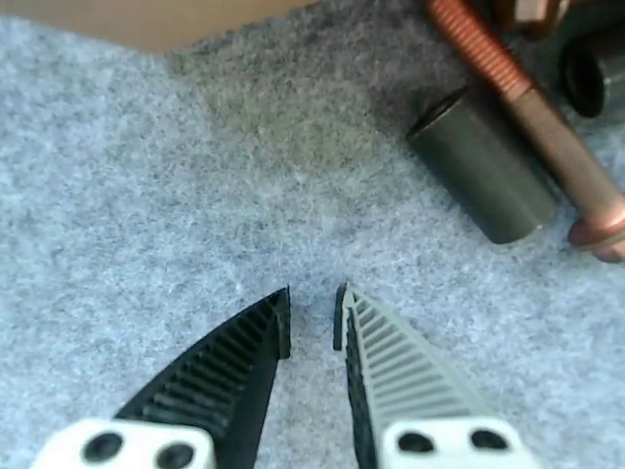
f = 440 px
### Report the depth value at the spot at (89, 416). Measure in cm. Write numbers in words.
Thirteen centimetres.

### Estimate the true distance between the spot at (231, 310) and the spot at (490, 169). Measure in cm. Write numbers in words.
Seven centimetres.

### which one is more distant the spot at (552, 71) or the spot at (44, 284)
The spot at (44, 284).

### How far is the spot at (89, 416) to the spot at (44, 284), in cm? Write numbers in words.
Four centimetres.

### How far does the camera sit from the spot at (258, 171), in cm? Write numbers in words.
Eleven centimetres.

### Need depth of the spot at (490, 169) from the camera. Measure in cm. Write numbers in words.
Nine centimetres.

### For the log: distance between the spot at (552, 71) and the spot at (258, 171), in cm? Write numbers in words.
Seven centimetres.

